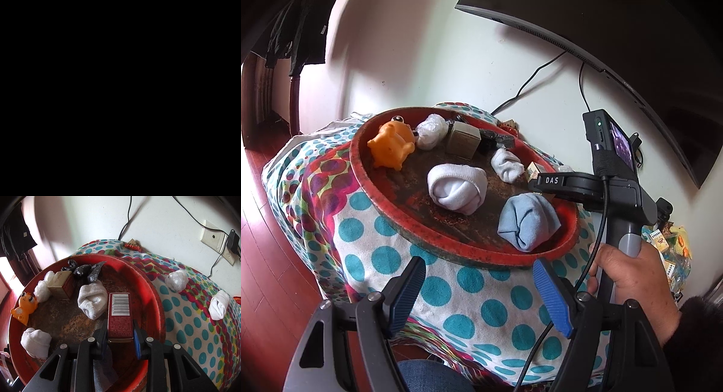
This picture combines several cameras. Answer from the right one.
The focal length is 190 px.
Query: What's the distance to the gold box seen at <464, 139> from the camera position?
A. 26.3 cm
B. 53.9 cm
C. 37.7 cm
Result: A
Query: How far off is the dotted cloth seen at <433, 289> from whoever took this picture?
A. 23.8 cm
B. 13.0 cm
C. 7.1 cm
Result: B
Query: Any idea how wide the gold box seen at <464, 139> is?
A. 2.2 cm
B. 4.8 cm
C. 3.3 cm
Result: B
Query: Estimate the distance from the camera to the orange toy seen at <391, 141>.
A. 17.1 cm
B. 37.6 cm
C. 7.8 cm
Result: A
